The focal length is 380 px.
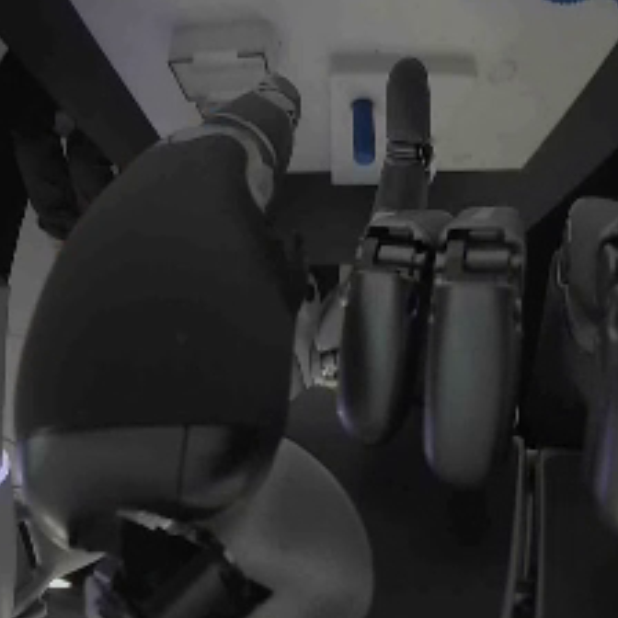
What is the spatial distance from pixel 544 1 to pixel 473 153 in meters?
0.161

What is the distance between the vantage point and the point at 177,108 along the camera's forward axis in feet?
0.905

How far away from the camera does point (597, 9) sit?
15.8 cm

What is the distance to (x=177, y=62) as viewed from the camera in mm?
201

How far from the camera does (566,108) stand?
24.9 centimetres

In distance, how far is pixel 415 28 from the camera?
19.4 centimetres

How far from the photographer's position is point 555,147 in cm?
30.7

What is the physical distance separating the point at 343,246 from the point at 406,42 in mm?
379

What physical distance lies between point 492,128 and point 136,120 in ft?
1.046

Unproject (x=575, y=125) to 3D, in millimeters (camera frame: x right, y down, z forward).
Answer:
(247, -120, 271)

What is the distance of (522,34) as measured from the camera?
188 millimetres

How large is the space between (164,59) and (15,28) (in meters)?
0.124

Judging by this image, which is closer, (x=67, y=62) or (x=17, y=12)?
(x=17, y=12)

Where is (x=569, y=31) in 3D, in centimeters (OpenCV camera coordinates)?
(17.5, -13.5, 17.8)

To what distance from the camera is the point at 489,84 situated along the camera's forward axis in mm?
233

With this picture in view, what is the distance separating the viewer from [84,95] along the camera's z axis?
265 millimetres

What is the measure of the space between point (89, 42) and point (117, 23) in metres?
0.034

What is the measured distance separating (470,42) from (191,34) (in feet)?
0.599

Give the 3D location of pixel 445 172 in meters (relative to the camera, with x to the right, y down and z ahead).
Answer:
(0.143, -0.109, 0.361)
